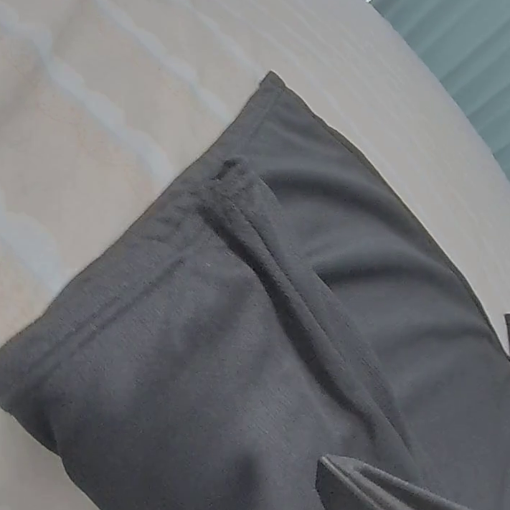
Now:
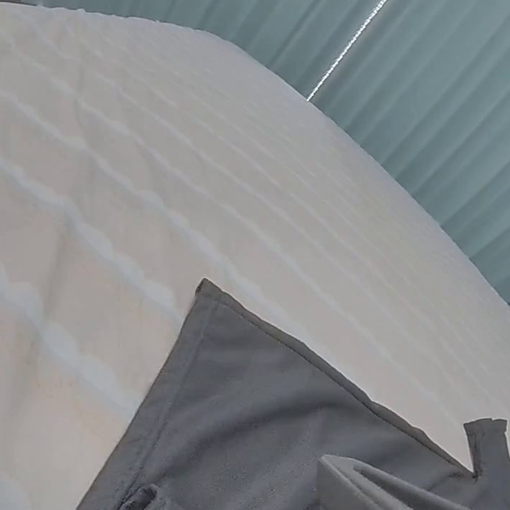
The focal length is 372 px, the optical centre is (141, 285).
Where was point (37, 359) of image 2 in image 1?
[40, 81]
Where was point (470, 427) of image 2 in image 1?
out of view
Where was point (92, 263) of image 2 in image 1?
[111, 27]
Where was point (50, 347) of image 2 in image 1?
[55, 75]
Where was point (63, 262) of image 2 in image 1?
[80, 19]
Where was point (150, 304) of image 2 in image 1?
[169, 71]
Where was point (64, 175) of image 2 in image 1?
out of view
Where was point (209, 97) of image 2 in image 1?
out of view
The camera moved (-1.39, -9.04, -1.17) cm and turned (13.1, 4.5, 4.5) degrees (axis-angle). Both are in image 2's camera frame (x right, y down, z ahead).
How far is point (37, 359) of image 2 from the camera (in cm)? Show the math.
In image 1: (40, 81)
Lens distortion: too large to triangulate
Depth ~ 18.2 cm
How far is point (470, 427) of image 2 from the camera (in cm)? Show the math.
In image 1: out of view, so can't triangulate
Depth ~ 34.6 cm
